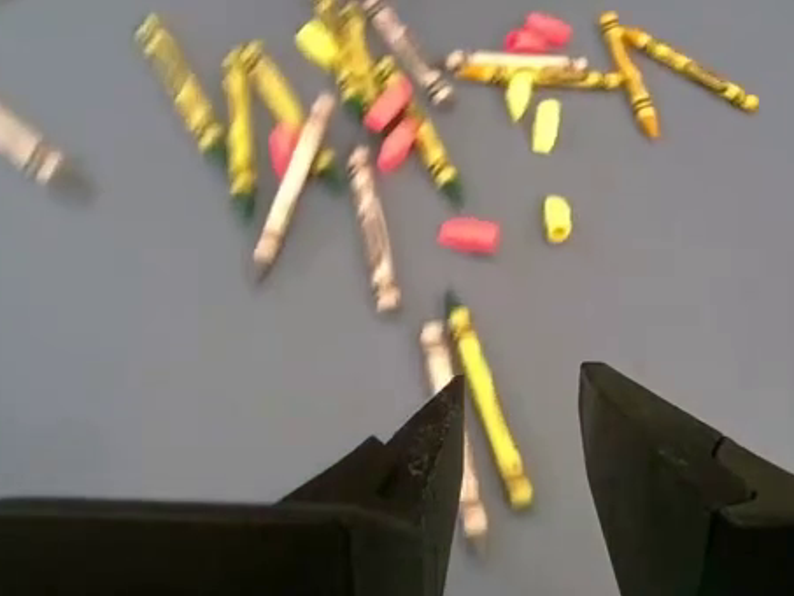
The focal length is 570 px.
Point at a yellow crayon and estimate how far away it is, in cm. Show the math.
Pixel: (486, 404)
Edge pixels: (451, 294), (525, 509)
Size in pixels = √((525 − 451)² + (509 − 294)²) = 227 px
Actual size ≈ 9.0 cm
Distance = focal length × actual size ÷ size in pixels = 570 × 9.0 ÷ 227 = 22.6 cm
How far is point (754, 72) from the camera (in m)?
0.35
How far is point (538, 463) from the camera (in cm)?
22.2
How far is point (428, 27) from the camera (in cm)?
30.8
